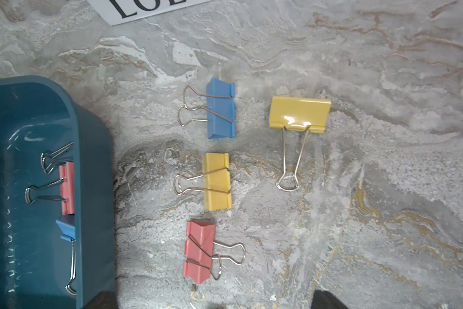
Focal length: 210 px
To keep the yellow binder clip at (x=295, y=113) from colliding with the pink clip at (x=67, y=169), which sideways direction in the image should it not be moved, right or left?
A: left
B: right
A: left
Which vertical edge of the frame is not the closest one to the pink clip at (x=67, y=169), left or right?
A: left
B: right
B: right
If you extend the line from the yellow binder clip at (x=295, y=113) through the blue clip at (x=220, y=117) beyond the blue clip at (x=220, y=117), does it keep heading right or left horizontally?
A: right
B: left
B: left
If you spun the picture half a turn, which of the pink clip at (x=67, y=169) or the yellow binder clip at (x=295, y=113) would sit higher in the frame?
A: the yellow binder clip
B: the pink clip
B: the pink clip
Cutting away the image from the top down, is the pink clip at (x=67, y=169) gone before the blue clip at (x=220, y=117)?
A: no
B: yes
A: no
